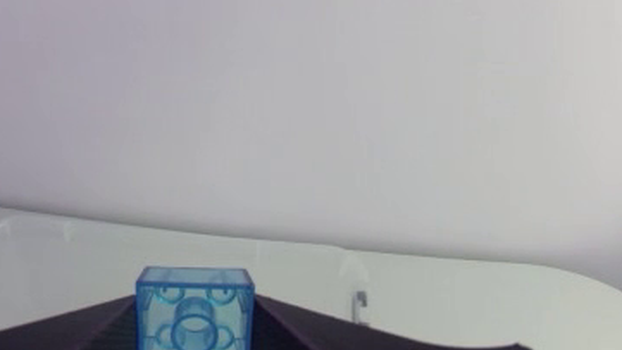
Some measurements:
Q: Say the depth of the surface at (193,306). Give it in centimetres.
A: 9.1 centimetres
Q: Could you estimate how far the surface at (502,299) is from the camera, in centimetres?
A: 46.9 centimetres
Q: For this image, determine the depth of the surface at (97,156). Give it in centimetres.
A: 47.2 centimetres
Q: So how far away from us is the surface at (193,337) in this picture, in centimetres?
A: 9.0 centimetres
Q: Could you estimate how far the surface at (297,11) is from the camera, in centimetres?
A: 37.6 centimetres
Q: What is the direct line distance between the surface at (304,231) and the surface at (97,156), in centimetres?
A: 30.1 centimetres
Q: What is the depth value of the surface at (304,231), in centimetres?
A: 52.9 centimetres
